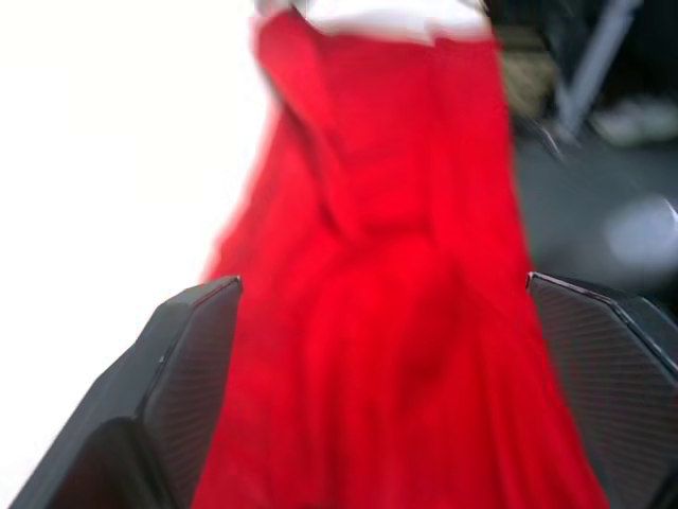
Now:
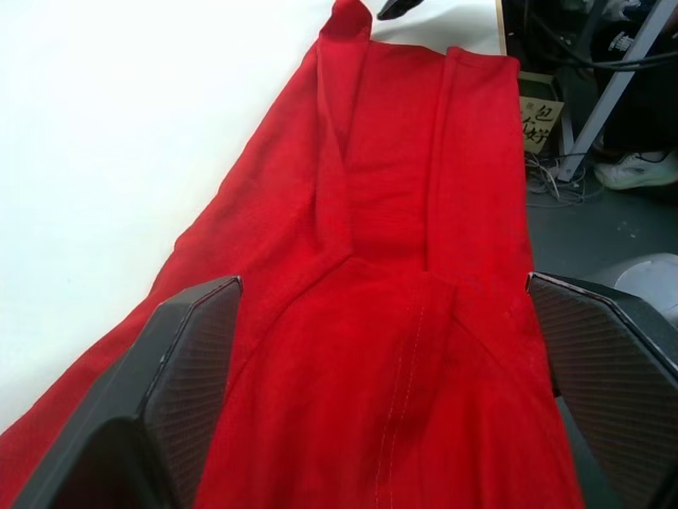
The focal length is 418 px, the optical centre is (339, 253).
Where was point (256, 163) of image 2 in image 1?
[270, 167]
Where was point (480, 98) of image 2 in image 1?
[464, 78]
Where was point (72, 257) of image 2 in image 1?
[128, 268]
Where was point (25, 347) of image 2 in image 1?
[108, 346]
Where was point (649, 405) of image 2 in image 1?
on the gripper
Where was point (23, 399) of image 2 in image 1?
hidden
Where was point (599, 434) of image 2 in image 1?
on the gripper
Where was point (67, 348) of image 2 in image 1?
hidden
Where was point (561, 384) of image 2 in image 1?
on the gripper
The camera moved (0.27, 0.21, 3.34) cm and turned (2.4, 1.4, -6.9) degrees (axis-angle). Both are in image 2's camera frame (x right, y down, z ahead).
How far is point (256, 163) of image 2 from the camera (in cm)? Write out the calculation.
Match in image 1: (270, 167)
Lens distortion: small
With the camera's turn undone = (270, 167) rotated by (-2.4, -1.4, 6.9) degrees = (270, 177)
Shift in x = 270 - 256 = 14 px
Pixels from centre = 270 - 339 = -69 px
Depth = (focal length · move right - pixels from centre · move ahead) / shift = (418 · 0.27 - (-69) · 3.34) / 14 = (112.86 - (-230.46)) / 14 = 343.32 / 14 = 24.5 cm
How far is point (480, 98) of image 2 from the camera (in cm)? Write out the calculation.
Match in image 1: (464, 78)
Lens distortion: small
With the camera's turn undone = (464, 78) rotated by (-2.4, -1.4, 6.9) degrees = (470, 115)
Shift in y = 115 - 98 = 17 px
Pixels from centre = 115 - 253 = -138 px
Depth = (focal length · move down - pixels from centre · move ahead) / shift = (418 · 0.21 - (-138) · 3.34) / 17 = (87.78 - (-460.92)) / 17 = 548.7 / 17 = 32.3 cm
